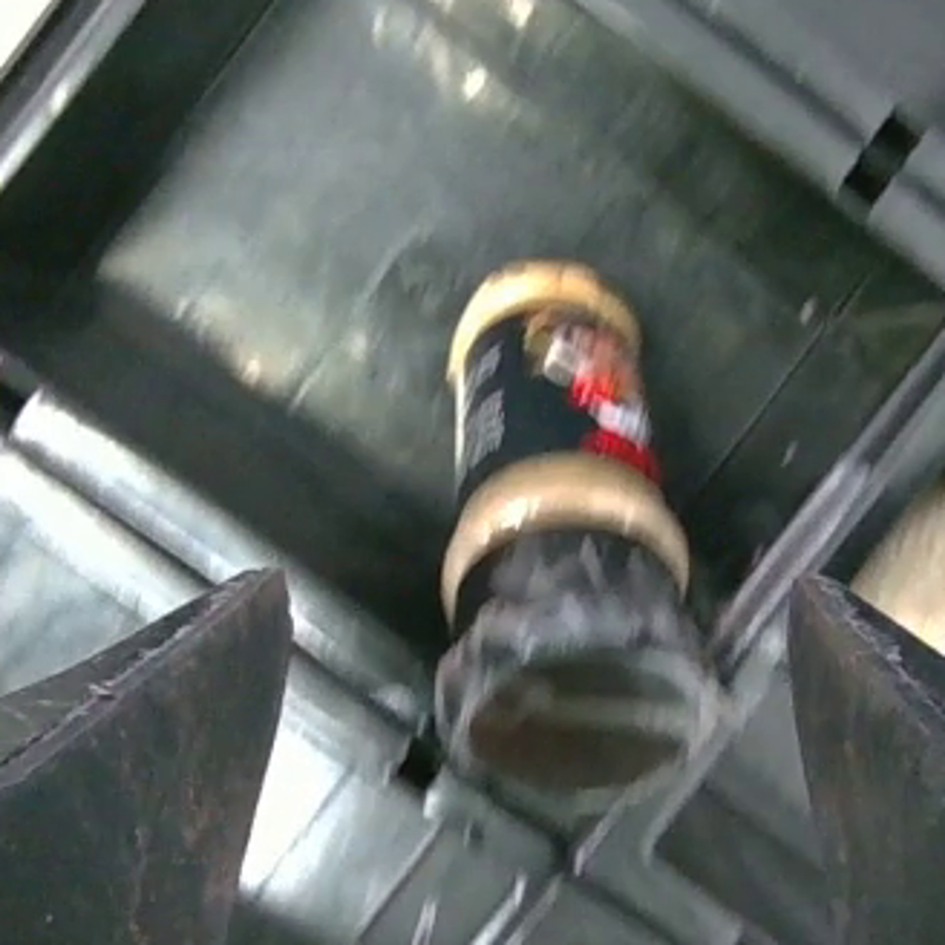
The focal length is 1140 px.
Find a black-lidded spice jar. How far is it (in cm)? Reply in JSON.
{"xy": [571, 681], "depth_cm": 15.8}
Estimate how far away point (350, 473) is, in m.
0.260
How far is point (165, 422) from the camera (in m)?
0.215
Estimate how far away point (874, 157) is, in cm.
18.5
